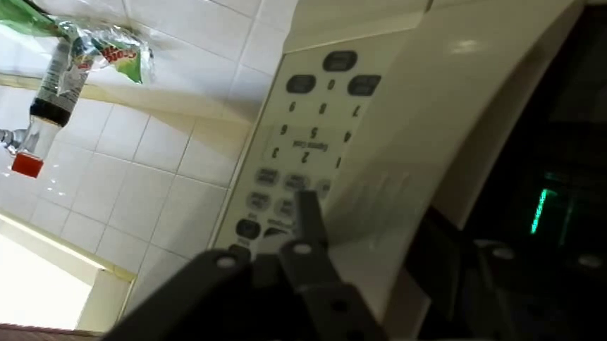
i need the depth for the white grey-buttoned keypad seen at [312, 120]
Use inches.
That's 9.1 in.
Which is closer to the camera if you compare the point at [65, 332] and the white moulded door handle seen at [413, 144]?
The white moulded door handle seen at [413, 144] is in front.
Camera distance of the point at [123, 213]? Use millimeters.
796 mm, roughly.
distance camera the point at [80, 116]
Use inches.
Somewhere near 37.1 in.
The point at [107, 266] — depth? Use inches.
Somewhere near 30.7 in.
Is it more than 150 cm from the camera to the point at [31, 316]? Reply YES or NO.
NO
